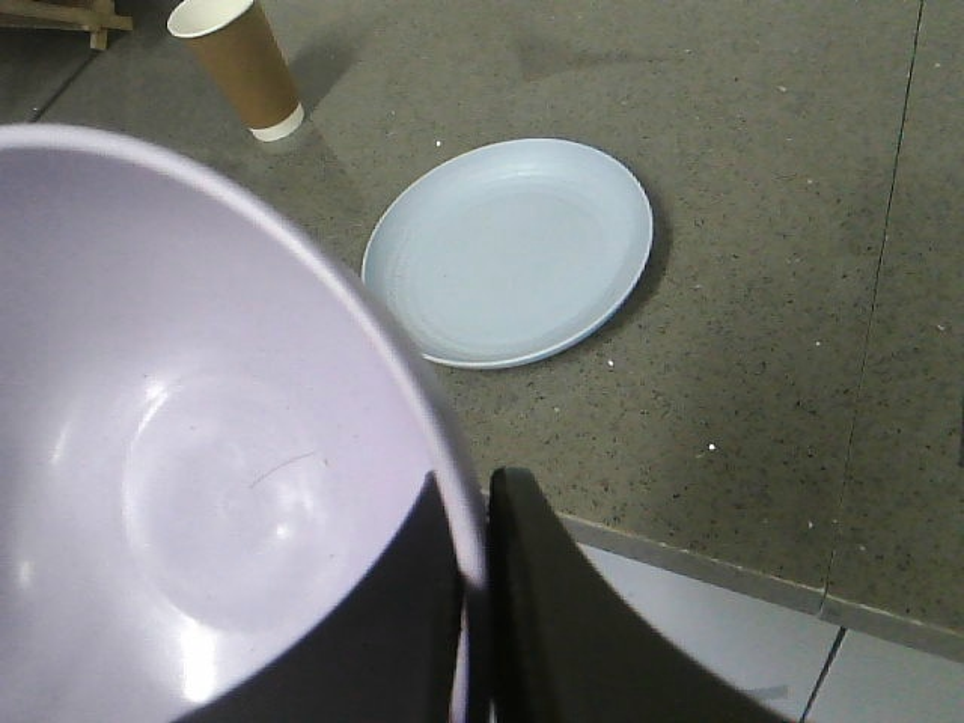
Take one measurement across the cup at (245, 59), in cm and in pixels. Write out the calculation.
Actual size ~ 6.7 cm
Opposite edges: (217, 82), (273, 37)
Size in pixels = sqrt((273 - 217)**2 + (82 - 37)**2) = 72 px
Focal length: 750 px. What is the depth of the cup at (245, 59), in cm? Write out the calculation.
Depth = focal length * actual size / size in pixels = 750 * 6.7 / 72 = 69.8 cm
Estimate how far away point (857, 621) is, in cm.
39.5
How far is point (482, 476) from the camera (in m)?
0.47
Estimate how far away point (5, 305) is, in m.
0.14
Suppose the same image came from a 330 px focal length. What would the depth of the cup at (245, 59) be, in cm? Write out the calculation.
Depth = focal length * actual size / size in pixels = 330 * 6.7 / 72 = 30.7 cm
